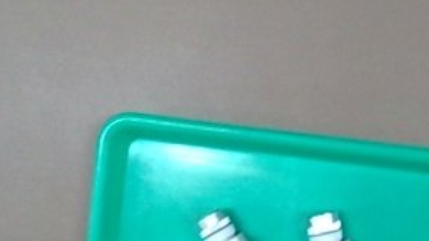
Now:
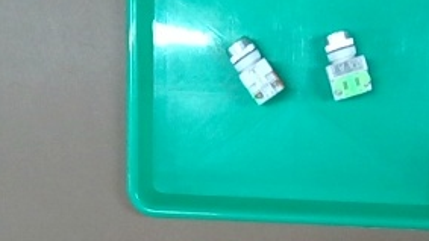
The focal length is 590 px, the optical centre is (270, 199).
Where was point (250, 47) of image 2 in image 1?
[225, 222]
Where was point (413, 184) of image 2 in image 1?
out of view
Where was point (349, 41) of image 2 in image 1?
[335, 225]
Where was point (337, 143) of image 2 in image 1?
out of view
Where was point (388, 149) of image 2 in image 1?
out of view
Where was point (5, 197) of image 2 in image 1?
out of view
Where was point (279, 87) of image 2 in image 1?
out of view
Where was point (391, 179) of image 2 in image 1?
out of view
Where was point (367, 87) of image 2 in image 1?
out of view
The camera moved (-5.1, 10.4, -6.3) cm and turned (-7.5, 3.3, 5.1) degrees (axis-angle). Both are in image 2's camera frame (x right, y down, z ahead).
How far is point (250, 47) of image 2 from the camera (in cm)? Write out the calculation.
In image 1: (225, 222)
Lens distortion: small
With the camera's turn undone = (225, 222) rotated by (7.5, -3.3, -5.1) degrees = (189, 150)
Parallax in y = 150 − 47 = 103 px
Pixels from centre = 150 − 199 = -49 px
Depth = (focal length × move down − pixels from centre × move ahead) / parallax = (590 × 10.4 − (-49) × (-6.3)) / 103 = (6136 − 308.7) / 103 = 5827.3 / 103 = 56.6 cm
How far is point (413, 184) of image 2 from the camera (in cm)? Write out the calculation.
In image 1: out of view, so can't triangulate
Depth by eye ≈ 60.8 cm
